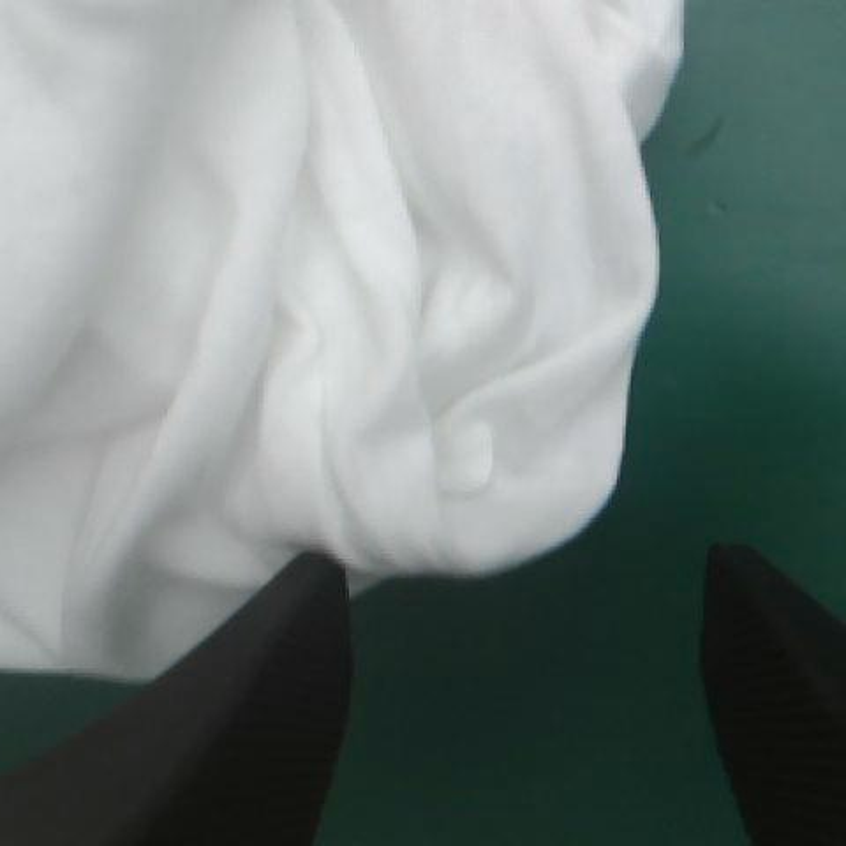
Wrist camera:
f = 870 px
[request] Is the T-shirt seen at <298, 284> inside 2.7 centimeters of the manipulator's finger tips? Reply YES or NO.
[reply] NO.
